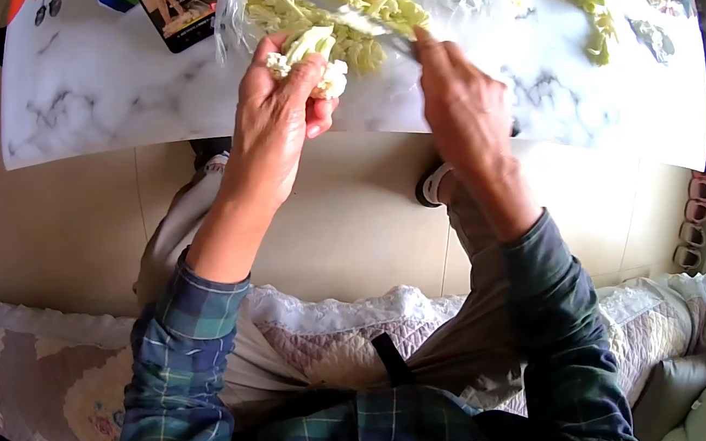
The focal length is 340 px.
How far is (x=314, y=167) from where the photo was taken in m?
0.808

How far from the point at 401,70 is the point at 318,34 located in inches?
4.59

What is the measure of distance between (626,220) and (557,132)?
96.4cm

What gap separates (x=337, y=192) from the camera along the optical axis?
0.829m

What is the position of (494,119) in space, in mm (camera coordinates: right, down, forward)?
(118, -84, 252)

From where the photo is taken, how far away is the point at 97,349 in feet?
1.777

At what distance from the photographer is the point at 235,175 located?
7.92 inches

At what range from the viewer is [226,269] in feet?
0.756

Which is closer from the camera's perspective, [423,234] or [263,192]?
[263,192]

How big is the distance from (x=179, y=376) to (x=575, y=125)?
52.5 centimetres

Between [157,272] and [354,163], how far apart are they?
0.569 m

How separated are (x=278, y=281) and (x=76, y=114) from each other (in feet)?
2.275

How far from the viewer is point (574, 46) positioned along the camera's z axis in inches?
12.79

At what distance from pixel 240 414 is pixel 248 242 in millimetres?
280

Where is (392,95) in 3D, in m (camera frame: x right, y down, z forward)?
(0.040, -0.125, 0.317)

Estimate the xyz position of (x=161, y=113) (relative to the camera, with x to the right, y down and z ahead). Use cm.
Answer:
(-20.1, -11.6, 30.1)

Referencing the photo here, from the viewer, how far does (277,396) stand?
41.1 centimetres

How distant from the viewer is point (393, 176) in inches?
32.00

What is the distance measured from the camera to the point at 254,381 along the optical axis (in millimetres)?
369
